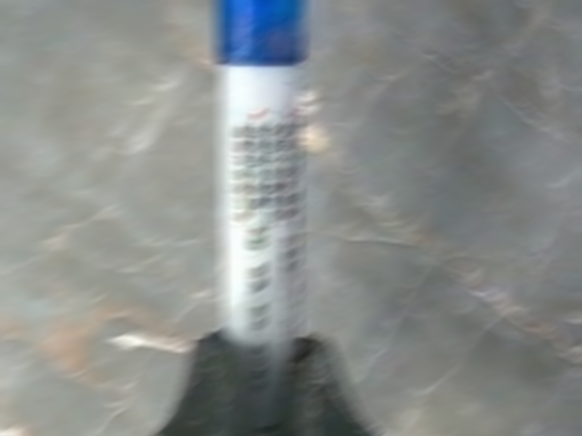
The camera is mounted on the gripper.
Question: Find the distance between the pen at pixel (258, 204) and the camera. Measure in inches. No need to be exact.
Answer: About 5 inches.

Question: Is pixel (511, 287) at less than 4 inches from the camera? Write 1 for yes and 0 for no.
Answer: 0

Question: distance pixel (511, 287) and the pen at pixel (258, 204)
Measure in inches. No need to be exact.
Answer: About 3 inches.

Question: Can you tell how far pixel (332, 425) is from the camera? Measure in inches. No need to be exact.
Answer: About 4 inches.

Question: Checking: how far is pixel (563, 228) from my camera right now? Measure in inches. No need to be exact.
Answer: About 7 inches.

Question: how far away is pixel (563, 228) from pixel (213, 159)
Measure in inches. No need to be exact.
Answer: About 3 inches.

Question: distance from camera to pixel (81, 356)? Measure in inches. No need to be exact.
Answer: About 8 inches.

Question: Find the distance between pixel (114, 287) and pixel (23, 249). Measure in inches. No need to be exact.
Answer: About 1 inch.

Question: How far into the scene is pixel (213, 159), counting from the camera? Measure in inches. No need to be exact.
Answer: About 8 inches.

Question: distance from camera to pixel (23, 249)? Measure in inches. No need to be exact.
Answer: About 8 inches.

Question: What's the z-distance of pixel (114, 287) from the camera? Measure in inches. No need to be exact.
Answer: About 8 inches.

